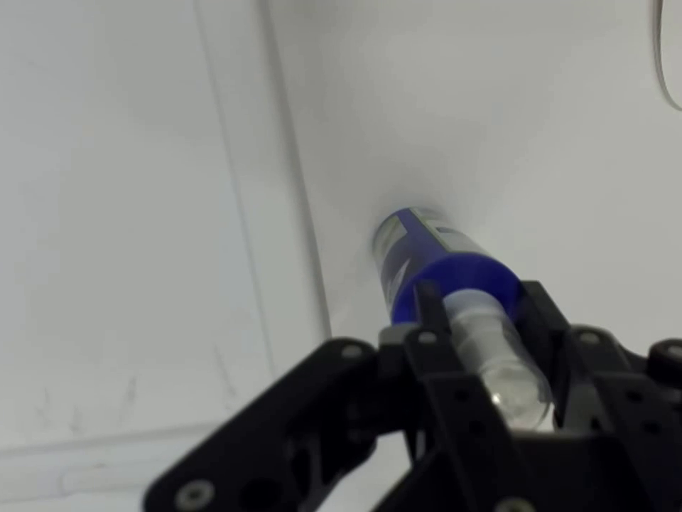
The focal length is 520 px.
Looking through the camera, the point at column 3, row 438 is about 25 centimetres away.
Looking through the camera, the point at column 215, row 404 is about 23 centimetres away.
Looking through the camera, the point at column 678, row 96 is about 28 centimetres away.
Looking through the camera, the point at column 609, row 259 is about 30 centimetres away.
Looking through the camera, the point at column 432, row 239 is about 22 centimetres away.
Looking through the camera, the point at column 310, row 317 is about 22 centimetres away.
